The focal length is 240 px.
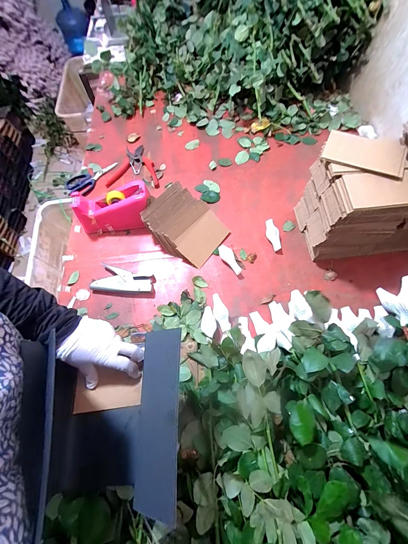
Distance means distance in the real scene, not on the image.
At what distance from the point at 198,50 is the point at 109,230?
88.7 cm

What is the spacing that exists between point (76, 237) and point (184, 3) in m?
1.229

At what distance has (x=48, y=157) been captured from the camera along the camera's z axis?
1.848 metres

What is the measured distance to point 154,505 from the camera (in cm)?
28.2

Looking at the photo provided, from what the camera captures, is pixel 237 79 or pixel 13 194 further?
pixel 13 194

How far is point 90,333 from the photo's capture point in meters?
0.405

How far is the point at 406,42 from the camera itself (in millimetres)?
592

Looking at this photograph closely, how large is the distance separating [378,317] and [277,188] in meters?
0.427

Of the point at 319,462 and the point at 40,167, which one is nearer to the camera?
the point at 319,462

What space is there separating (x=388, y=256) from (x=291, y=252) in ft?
0.803

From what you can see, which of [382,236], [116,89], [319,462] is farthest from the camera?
[116,89]

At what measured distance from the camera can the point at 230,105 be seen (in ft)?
2.743

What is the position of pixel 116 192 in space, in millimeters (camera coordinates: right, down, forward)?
(-221, -201, 603)

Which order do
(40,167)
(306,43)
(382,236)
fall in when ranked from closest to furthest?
1. (382,236)
2. (306,43)
3. (40,167)

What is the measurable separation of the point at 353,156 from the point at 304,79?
559 millimetres

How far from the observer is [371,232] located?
0.503m

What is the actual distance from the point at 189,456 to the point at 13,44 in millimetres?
2446

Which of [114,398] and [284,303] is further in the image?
[284,303]

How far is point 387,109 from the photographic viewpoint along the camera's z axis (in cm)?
68.2

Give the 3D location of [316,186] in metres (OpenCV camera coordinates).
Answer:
(0.253, -0.192, 0.537)

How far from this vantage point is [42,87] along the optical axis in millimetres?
1899

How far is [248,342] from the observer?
20.19 inches

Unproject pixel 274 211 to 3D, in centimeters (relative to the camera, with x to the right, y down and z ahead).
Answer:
(19.9, -17.1, 67.6)
